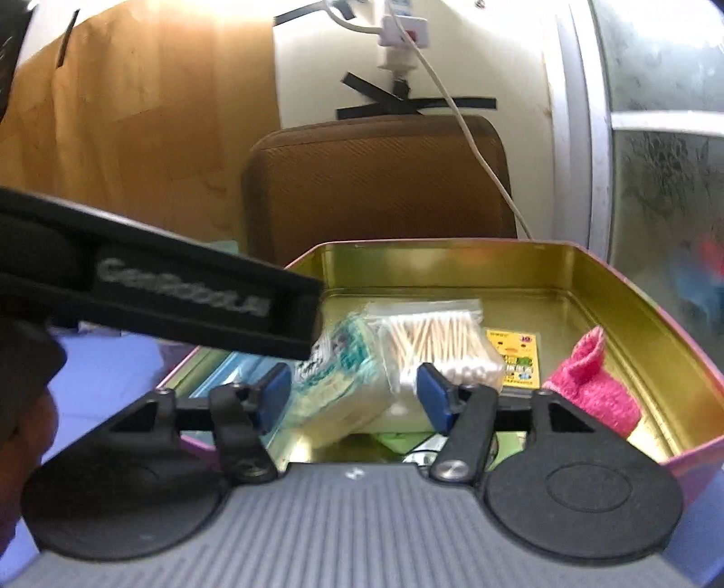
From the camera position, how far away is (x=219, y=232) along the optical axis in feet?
1.482

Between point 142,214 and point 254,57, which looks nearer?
point 254,57

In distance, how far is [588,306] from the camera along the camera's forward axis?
0.283m

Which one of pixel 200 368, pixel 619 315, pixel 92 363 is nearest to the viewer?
pixel 200 368

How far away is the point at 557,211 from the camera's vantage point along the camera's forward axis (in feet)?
1.491

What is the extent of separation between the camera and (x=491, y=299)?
358mm

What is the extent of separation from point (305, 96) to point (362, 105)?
0.077 meters

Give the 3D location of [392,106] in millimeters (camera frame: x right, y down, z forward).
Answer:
(51, -242, 398)

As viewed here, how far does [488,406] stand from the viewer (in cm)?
8.0

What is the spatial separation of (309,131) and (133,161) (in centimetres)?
27.4

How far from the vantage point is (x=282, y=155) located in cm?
39.6

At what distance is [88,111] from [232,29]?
26.9cm

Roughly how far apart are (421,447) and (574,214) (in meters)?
0.451

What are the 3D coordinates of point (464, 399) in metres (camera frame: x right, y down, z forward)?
(0.033, 0.032, 0.092)

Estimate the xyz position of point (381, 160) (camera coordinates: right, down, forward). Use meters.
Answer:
(0.035, -0.161, 0.400)

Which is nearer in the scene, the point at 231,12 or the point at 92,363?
the point at 92,363

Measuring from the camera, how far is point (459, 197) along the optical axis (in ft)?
1.369

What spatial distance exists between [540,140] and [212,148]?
0.483 m

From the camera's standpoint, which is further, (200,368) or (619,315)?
(619,315)

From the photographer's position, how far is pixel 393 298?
15.05 inches

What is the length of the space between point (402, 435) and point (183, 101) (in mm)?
482

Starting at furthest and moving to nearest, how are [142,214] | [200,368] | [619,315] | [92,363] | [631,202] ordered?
[142,214]
[631,202]
[92,363]
[619,315]
[200,368]

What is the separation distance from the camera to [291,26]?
1.160 feet
